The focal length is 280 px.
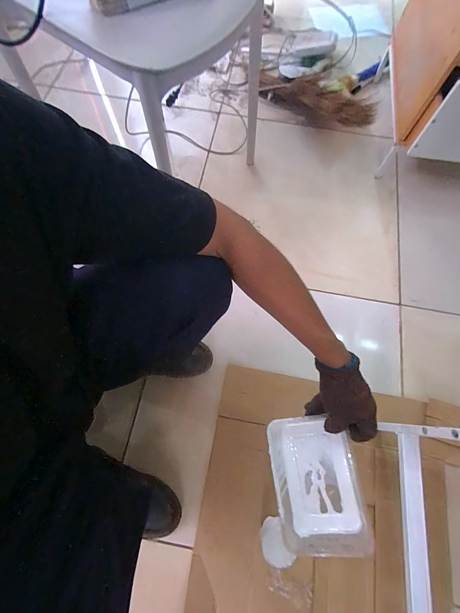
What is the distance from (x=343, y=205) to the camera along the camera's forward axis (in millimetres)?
861

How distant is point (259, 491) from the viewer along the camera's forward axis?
1.935 ft

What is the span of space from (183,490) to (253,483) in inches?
5.88

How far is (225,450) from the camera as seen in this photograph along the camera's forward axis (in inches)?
24.62

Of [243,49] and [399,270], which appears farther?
[243,49]

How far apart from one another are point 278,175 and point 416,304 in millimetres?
558

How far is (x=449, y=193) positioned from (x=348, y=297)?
509mm

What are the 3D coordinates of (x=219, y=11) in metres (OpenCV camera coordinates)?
(-0.017, -0.475, 0.453)

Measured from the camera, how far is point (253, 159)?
0.894m

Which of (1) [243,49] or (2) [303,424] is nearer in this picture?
(2) [303,424]

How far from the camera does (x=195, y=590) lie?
0.528 metres

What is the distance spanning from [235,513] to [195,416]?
0.678ft

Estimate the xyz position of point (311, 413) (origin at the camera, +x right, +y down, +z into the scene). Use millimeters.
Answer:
(123, 162, 427)

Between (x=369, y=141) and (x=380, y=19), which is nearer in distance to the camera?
(x=369, y=141)

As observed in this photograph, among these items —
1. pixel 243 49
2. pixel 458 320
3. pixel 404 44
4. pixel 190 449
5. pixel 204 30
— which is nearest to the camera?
pixel 204 30

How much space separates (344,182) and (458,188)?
0.349 m

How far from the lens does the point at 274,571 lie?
0.536 meters

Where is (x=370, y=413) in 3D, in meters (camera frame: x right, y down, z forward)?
(0.192, 0.146, 0.384)

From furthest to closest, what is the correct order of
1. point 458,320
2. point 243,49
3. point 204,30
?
point 243,49 → point 458,320 → point 204,30

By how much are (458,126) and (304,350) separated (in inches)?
24.38

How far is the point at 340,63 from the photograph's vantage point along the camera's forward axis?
105.9cm

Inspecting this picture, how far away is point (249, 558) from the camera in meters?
0.546

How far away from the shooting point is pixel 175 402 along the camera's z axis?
0.652 metres
